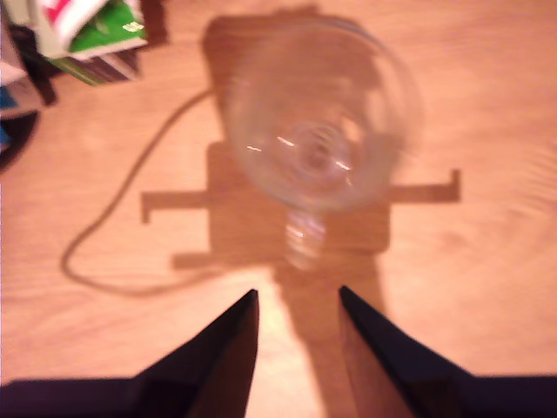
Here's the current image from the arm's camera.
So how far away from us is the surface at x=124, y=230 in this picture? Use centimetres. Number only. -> 24.7
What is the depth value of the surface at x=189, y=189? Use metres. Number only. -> 0.245
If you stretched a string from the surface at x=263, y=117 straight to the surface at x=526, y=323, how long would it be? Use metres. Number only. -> 0.202
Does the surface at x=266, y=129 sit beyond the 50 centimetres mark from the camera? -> No
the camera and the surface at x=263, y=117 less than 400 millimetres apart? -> Yes
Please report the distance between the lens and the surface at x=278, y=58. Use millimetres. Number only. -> 243
